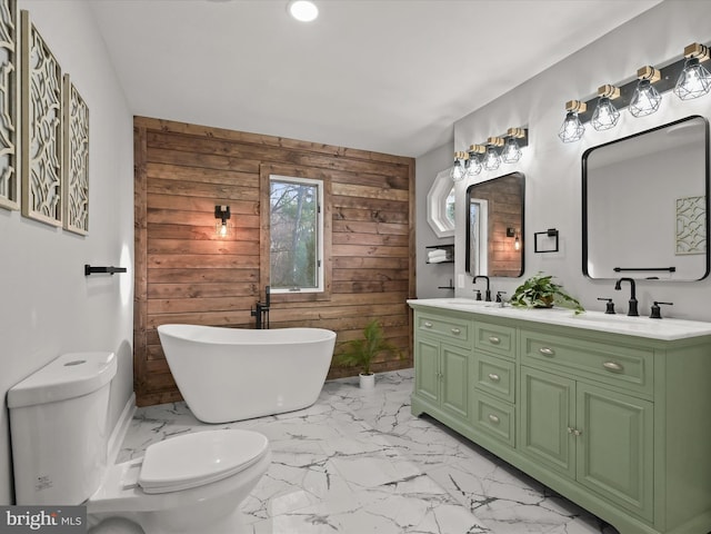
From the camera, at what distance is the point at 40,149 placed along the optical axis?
135 cm

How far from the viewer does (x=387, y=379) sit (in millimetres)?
4207

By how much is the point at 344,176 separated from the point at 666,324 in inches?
124

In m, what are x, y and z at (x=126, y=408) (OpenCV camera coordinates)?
(-1.73, 1.07, 2.98)

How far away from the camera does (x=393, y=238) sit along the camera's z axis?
451cm

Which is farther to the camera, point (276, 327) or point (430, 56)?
point (276, 327)

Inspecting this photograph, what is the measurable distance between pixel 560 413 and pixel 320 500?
128cm

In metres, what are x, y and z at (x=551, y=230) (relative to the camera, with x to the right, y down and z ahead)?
(1.28, -0.24, 2.58)

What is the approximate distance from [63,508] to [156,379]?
255 centimetres

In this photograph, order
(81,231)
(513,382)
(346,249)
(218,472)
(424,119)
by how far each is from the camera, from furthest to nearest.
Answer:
1. (346,249)
2. (424,119)
3. (513,382)
4. (81,231)
5. (218,472)

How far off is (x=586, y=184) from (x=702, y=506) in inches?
65.4

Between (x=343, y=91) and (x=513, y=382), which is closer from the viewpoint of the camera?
(x=513, y=382)

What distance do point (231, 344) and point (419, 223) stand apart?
2567 millimetres

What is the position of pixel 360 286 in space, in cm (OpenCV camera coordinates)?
(5, 21, 432)

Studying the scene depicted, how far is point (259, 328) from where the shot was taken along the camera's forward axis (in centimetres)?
368

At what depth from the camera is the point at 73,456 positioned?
3.81 feet

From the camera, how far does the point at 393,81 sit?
2.81 metres

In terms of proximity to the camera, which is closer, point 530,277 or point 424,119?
point 530,277

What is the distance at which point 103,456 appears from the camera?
1.35 m

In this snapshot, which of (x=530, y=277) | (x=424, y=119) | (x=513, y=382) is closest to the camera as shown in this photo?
(x=513, y=382)

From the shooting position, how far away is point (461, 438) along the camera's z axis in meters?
2.72

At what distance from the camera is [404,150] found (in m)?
4.36

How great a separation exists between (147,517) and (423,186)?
3.91m
